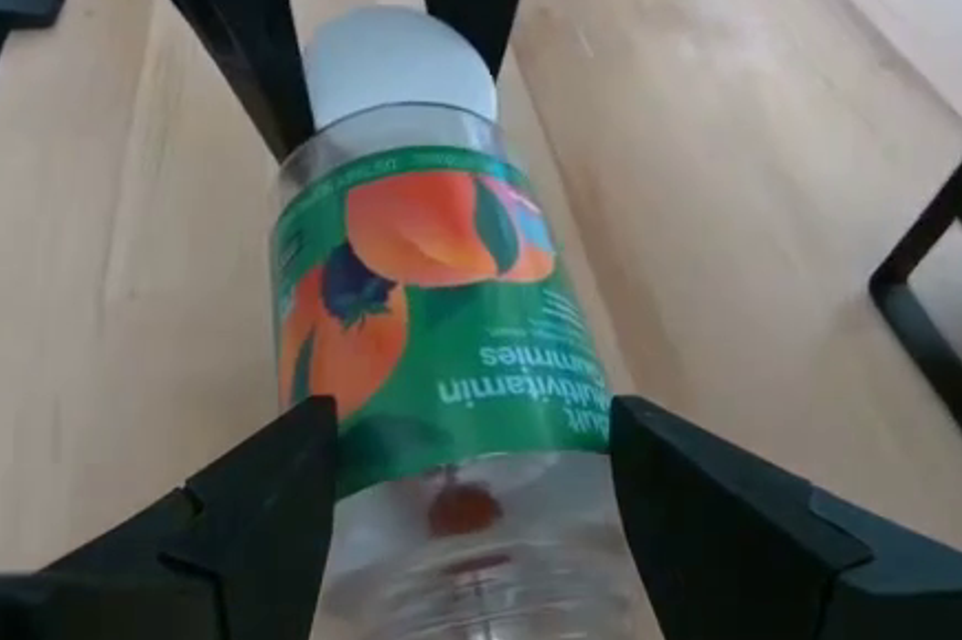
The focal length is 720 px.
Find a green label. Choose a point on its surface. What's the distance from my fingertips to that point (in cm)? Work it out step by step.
Where the fingertips would meet: pixel (482, 423), depth ≈ 10.9 cm
Green label: pixel (431, 325), depth ≈ 11.0 cm
Forward = object depth - fingertip depth = 11.0 - 10.9 = 0.1 cm
Right of the fingertips ≈ -0.8 cm
Down from the fingertips ≈ -1.5 cm
Straight-line distance = √(forward² + right² + down²) = √(0.1² + (-0.8)² + (-1.5)²) = 1.7 cm
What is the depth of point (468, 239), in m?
0.119
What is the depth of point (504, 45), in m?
0.186
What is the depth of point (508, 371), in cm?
10.6
